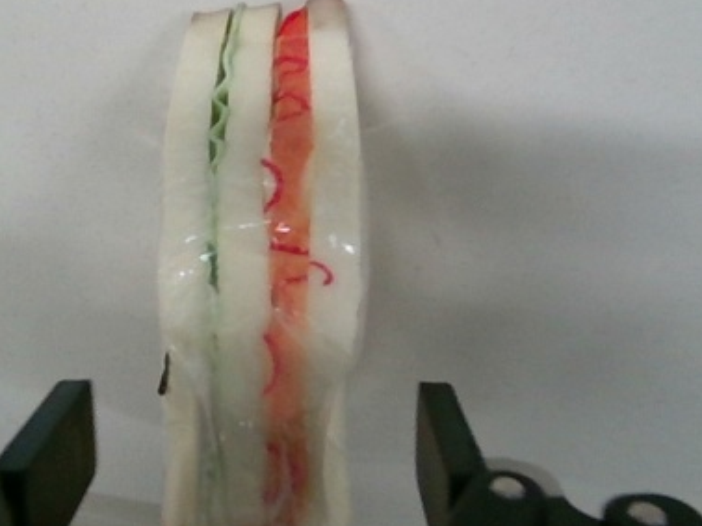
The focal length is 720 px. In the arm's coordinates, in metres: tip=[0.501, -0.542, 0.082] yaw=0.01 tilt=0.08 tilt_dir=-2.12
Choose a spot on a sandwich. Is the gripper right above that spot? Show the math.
Sandwich: pixel (262, 277)
Where the gripper would land: (261, 396)
Error right in the picture ≈ 0.001 m
Error up in the picture ≈ 0.029 m
Picture right, in the arm's axes = (cos(yaw), sin(yaw)) = (cos(0.01), sin(0.01)) = (1.000, 0.010)
Picture up, in the arm's axes = (-sin(yaw), cos(yaw)) = (-0.010, 1.000)
Move = error right × picture right + error up × picture up = 0.001 × (1.000, 0.010) + 0.029 × (-0.010, 1.000) = (0.001, 0.029) m
New position = tip + move = (0.501, -0.542) + (0.001, 0.029) = (0.502, -0.513) m
Distance to move = √(0.001² + 0.029²) = 0.029 m
Lined up (within 0.02 m)? 0.029 ≥ 0.02, so no
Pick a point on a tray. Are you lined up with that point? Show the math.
Tray: pixel (608, 93)
Where the gripper would land: (261, 396)
Error right in the picture ≈ 0.101 m
Error up in the picture ≈ 0.061 m
Picture right, in the arm's axes = (cos(yaw), sin(yaw)) = (cos(0.01), sin(0.01)) = (1.000, 0.010)
Picture up, in the arm's axes = (-sin(yaw), cos(yaw)) = (-0.010, 1.000)
Move = error right × picture right + error up × picture up = 0.101 × (1.000, 0.010) + 0.061 × (-0.010, 1.000) = (0.100, 0.062) m
New position = tip + move = (0.501, -0.542) + (0.100, 0.062) = (0.601, -0.480) m
Distance to move = √(0.100² + 0.062²) = 0.118 m
Lined up (within 0.02 m)? 0.118 ≥ 0.02, so no
